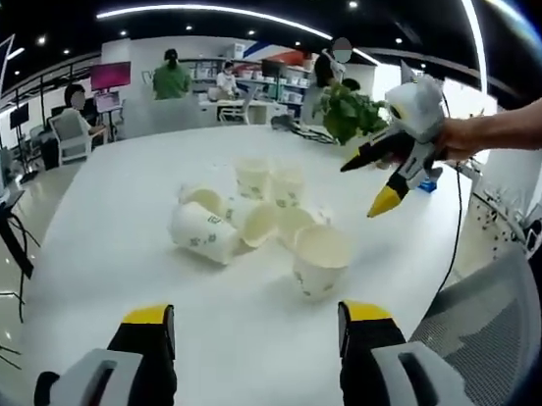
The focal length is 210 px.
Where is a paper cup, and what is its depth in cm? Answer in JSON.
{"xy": [196, 229], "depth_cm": 26.9}
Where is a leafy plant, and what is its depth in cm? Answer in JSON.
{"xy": [350, 112], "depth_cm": 66.9}
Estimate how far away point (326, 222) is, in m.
0.31
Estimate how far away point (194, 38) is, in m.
3.58
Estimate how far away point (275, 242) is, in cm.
33.9
